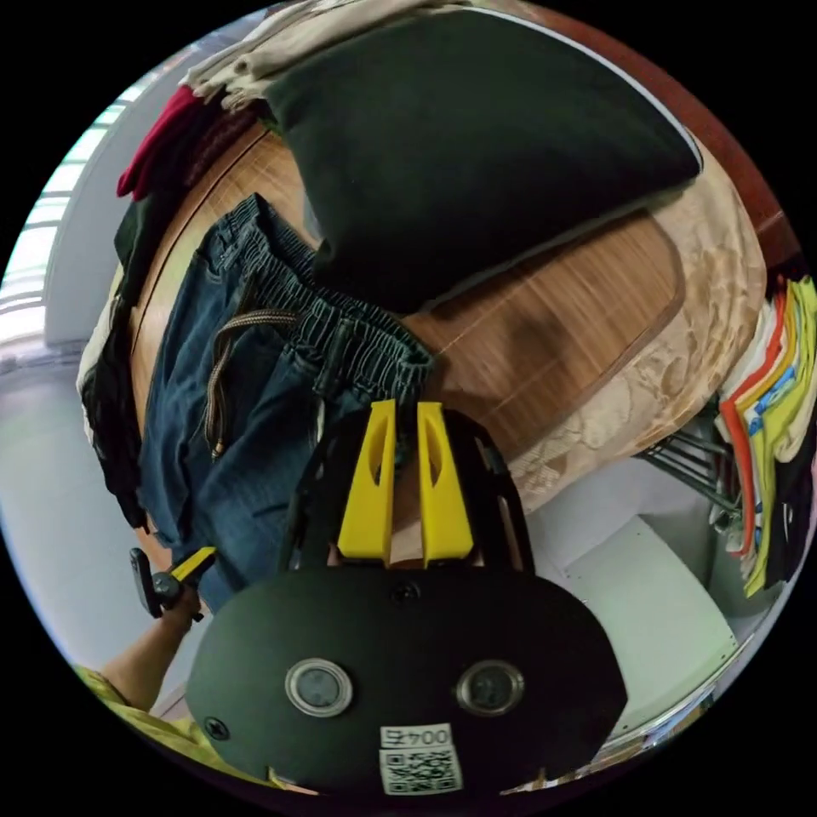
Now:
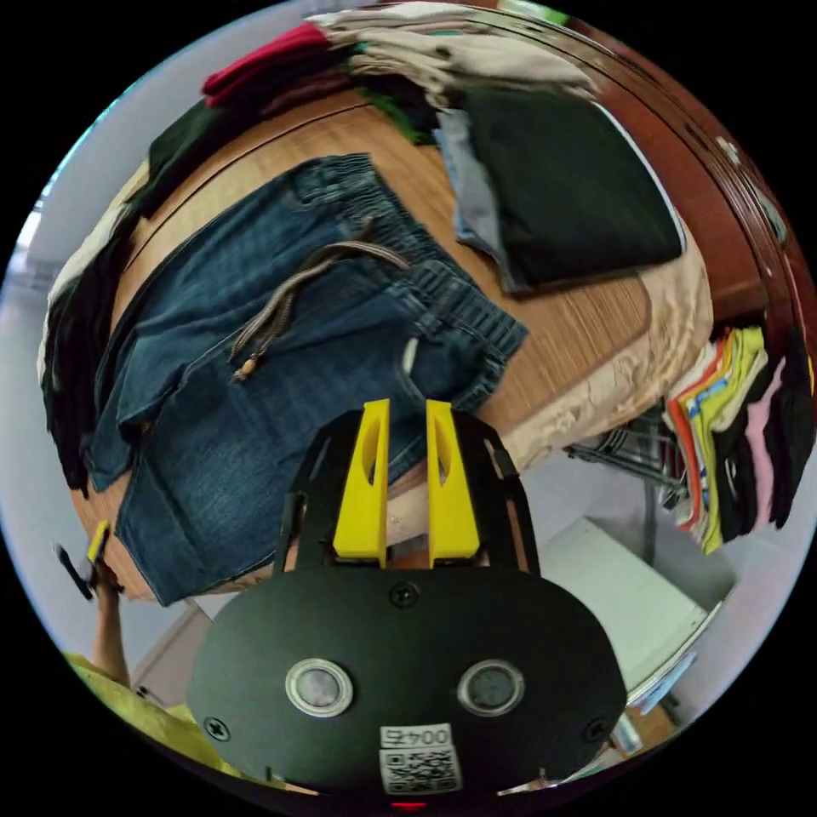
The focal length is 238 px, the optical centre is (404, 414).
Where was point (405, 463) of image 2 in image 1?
hidden
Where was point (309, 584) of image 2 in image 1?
on the gripper
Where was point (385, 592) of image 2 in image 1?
on the gripper
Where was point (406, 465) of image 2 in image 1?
hidden
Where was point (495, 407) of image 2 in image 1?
hidden
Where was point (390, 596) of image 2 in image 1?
on the gripper
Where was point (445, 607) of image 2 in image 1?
on the gripper
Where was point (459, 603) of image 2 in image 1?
on the gripper
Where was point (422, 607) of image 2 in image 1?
on the gripper
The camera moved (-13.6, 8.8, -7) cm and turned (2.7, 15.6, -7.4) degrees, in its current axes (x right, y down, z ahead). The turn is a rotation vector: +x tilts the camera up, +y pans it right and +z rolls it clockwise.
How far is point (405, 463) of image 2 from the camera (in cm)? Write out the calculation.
Match in image 1: hidden, so can't triangulate
Depth ≈ 25.4 cm
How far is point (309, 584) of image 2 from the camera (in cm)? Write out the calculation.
Match in image 1: it moves with the camera, so can't triangulate
Depth ≈ 4.5 cm
